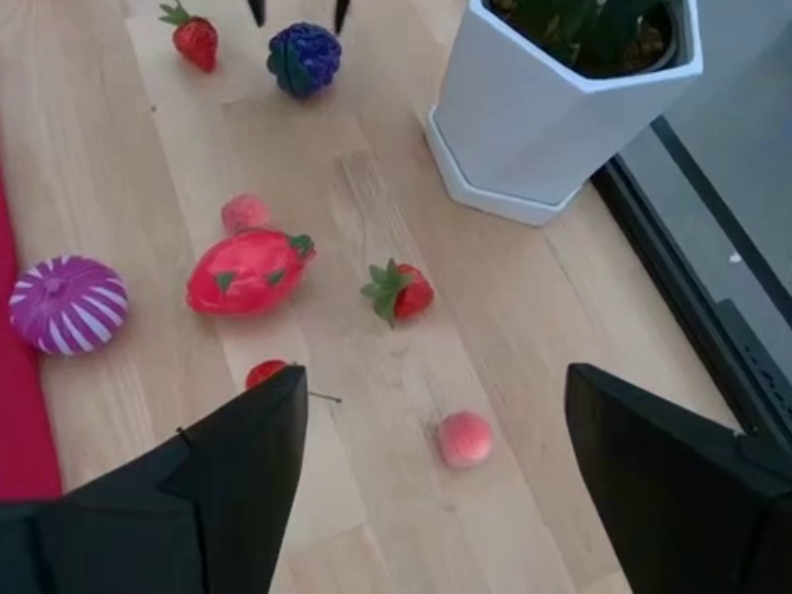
Input: If the red fruit at (251, 268) were nudged slightly to the right in the image, would the gap between it and the purple-white striped ball at (68, 300) in the photo shrink?
Output: No
Input: Which direction, right or left as seen in the image, should the pink ball at (464, 428) be nudged to get it farther from the red fruit at (251, 268)?
Output: Right
Input: Is the horizontal gap from the purple-white striped ball at (68, 300) to the right edge bigger than half the image width?
Output: Yes
Input: With y growing downward, would a filter keeping objects whose y is greater than the y of the pink ball at (464, 428) keep the purple-white striped ball at (68, 300)?
Output: No
